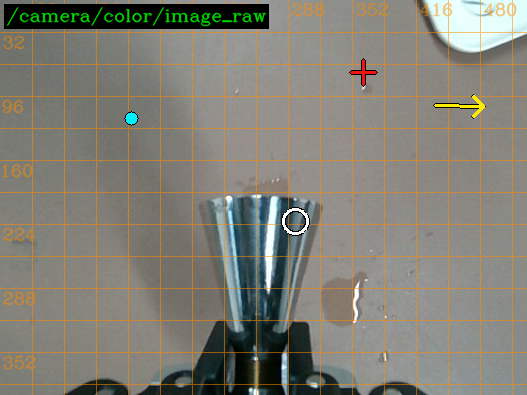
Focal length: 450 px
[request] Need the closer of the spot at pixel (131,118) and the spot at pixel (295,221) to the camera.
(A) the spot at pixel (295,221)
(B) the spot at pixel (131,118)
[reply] (A) the spot at pixel (295,221)
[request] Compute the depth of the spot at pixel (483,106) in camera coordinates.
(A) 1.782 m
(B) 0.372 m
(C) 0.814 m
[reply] (B) 0.372 m
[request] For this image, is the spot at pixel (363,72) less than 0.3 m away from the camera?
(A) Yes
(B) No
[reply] (B) No
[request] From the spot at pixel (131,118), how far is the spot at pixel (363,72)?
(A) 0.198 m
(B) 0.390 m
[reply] (A) 0.198 m
